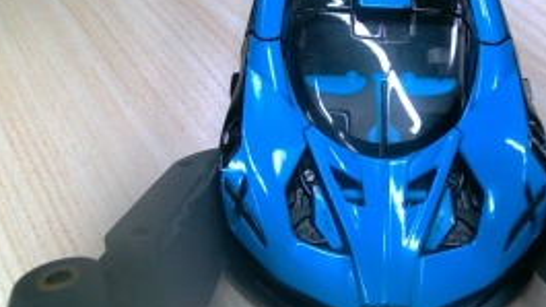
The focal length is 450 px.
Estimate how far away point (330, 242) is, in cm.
7.7
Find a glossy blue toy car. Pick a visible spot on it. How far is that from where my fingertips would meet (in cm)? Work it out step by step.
Where the fingertips would meet: pixel (372, 178), depth ≈ 11.2 cm
Glossy blue toy car: pixel (384, 151), depth ≈ 7.7 cm
Ahead = object depth − fingertip depth = 7.7 − 11.2 = -3.5 cm
Right of the fingertips ≈ -0.1 cm
Down from the fingertips ≈ -0.7 cm
Total distance = √(ahead² + right² + down²) = √((-3.5)² + (-0.1)² + (-0.7)²) = 3.6 cm
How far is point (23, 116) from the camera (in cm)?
12.5
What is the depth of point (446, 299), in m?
0.08
